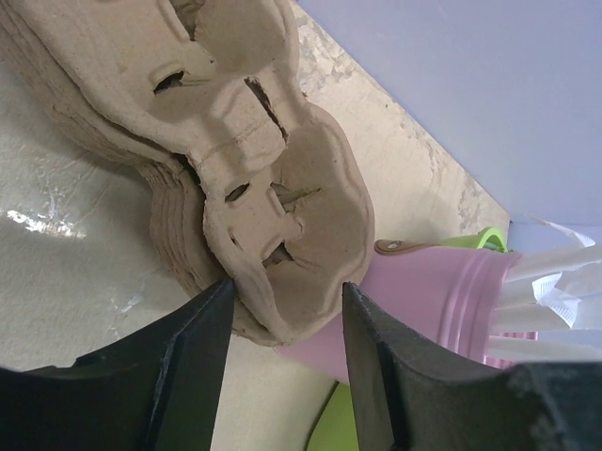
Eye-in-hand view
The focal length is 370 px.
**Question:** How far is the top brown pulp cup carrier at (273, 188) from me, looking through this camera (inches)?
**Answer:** ~8.4 in.

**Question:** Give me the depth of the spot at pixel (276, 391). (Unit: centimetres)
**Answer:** ~28.5 cm.

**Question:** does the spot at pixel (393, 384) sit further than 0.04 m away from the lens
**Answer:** Yes.

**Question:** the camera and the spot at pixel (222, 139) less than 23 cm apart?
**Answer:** Yes.

